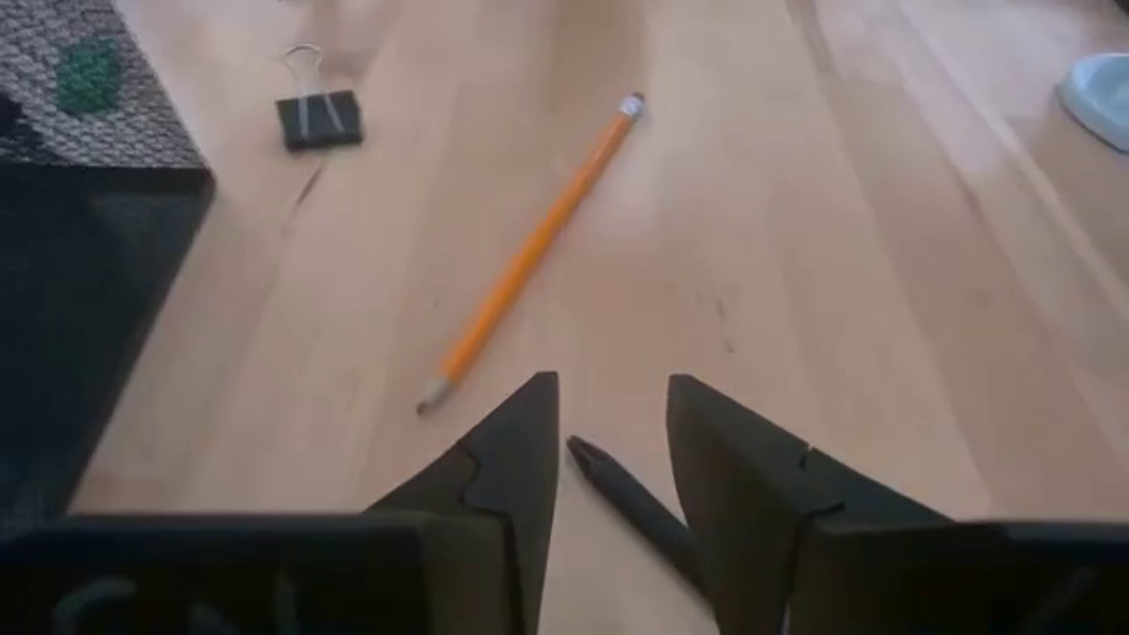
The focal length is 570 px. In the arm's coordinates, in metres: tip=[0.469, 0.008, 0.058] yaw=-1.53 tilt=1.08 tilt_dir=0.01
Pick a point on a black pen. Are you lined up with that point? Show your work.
Black pen: pixel (630, 503)
Where the gripper would land, going straight down: (586, 533)
Offset right in the picture ≈ 0.012 m
Offset up in the picture ≈ 0.009 m
Picture right, in the arm's axes = (cos(yaw), sin(yaw)) = (cos(-1.53), sin(-1.53)) = (0.041, -0.999)
Picture up, in the arm's axes = (-sin(yaw), cos(yaw)) = (0.999, 0.041)
Move = offset right × picture right + offset up × picture up = 0.012 × (0.041, -0.999) + 0.009 × (0.999, 0.041) = (0.009, -0.012) m
Goal = tip + move = (0.469, 0.008) + (0.009, -0.012) = (0.478, -0.004) m
Distance to move = √(0.009² + (-0.012)²) = 0.015 m
Lined up (within 0.02 m)? 0.015 < 0.02, so yes
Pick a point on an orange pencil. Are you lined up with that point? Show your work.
Orange pencil: pixel (528, 256)
Where the gripper would land, going straight down: (586, 533)
Offset right in the picture ≈ -0.020 m
Offset up in the picture ≈ 0.099 m
Picture right, in the arm's axes = (cos(yaw), sin(yaw)) = (cos(-1.53), sin(-1.53)) = (0.041, -0.999)
Picture up, in the arm's axes = (-sin(yaw), cos(yaw)) = (0.999, 0.041)
Move = offset right × picture right + offset up × picture up = -0.020 × (0.041, -0.999) + 0.099 × (0.999, 0.041) = (0.098, 0.024) m
Goal = tip + move = (0.469, 0.008) + (0.098, 0.024) = (0.567, 0.032) m
Distance to move = √(0.098² + 0.024²) = 0.101 m
Lined up (within 0.02 m)? 0.101 ≥ 0.02, so no
